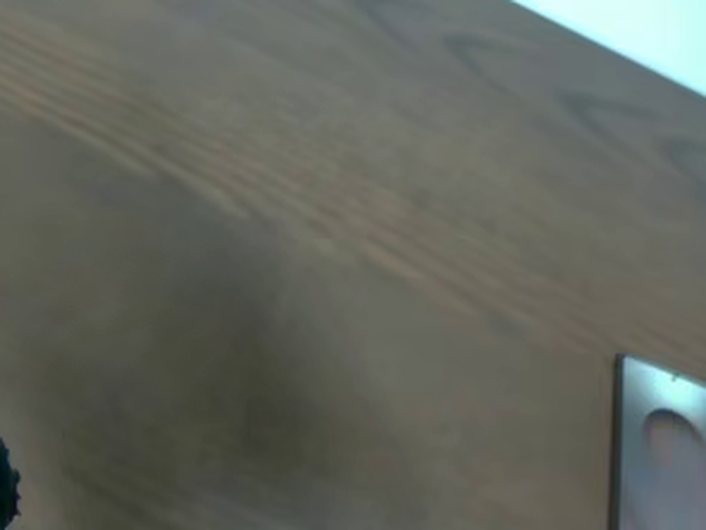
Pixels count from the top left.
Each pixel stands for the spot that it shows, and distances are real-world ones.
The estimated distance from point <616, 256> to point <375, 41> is 0.24 m.
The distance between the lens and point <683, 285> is 0.56 m.
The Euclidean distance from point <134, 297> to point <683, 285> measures 0.38 m.
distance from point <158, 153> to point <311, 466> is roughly 0.20 m
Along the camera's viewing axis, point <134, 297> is 0.41 m out.
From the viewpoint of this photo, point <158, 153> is 0.46 m away.
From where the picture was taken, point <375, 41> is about 0.58 m away.
